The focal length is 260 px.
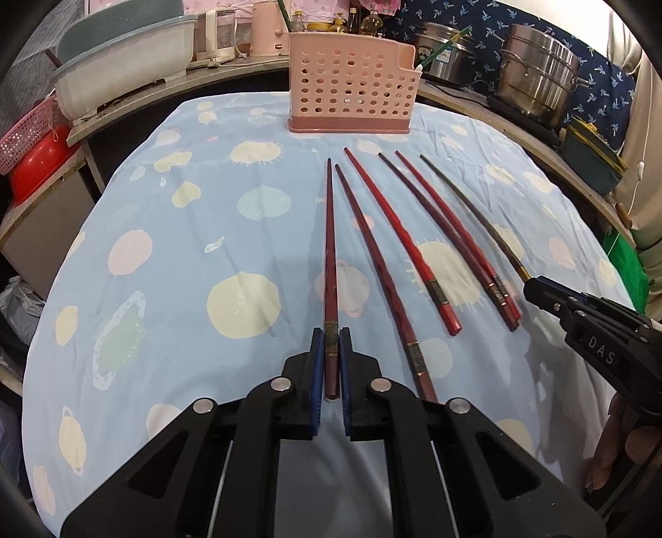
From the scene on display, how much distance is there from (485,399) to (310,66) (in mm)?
376

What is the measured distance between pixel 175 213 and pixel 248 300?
0.122 m

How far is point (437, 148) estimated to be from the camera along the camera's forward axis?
322mm

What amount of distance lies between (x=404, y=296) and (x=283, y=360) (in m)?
0.086

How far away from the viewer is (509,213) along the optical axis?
0.242m

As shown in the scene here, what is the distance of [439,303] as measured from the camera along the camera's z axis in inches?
6.16

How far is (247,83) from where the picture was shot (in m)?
0.542

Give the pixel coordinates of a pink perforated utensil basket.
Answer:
(352, 83)

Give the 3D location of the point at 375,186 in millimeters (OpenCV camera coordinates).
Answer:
(43, -79, 235)

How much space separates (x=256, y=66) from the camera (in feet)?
1.586

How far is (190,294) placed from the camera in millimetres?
148

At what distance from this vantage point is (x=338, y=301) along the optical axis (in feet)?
0.513

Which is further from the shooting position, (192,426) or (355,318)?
(355,318)

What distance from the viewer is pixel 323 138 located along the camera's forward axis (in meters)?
0.301

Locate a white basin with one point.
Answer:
(124, 62)

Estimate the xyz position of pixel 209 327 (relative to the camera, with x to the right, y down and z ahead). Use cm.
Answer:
(-7.2, 3.5, 13.5)

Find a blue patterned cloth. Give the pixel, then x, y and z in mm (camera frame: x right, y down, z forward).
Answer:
(174, 257), at (-118, -9, 165)

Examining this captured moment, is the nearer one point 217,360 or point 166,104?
point 217,360

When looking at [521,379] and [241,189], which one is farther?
[241,189]

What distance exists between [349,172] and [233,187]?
119 mm

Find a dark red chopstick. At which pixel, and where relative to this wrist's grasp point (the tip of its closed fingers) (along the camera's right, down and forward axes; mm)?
(372,257), offset (30, -43, 51)
